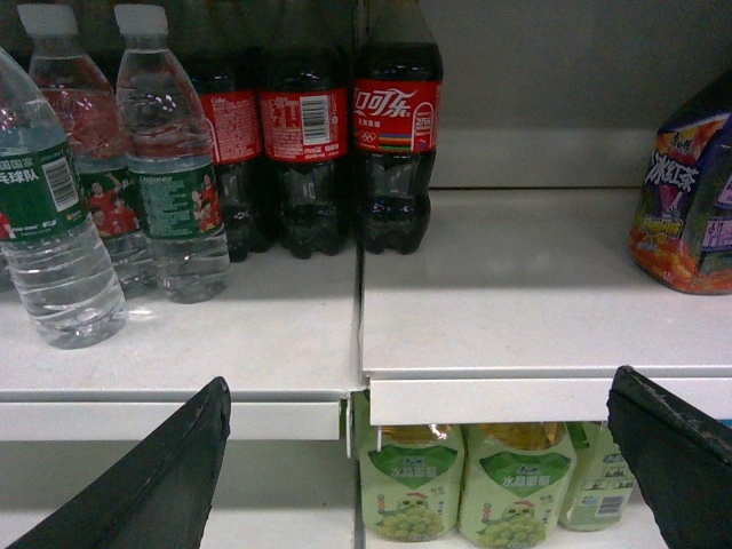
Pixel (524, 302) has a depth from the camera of 0.381 m.
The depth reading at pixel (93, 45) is 0.366 m.
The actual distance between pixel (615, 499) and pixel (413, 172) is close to 0.386 m.
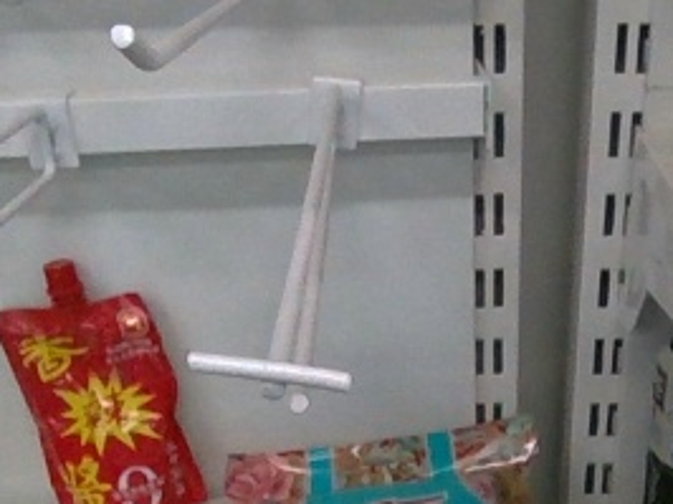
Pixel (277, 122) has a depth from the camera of 0.536 m.
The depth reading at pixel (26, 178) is 0.569 m.
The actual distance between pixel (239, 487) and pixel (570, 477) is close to 0.224 m.
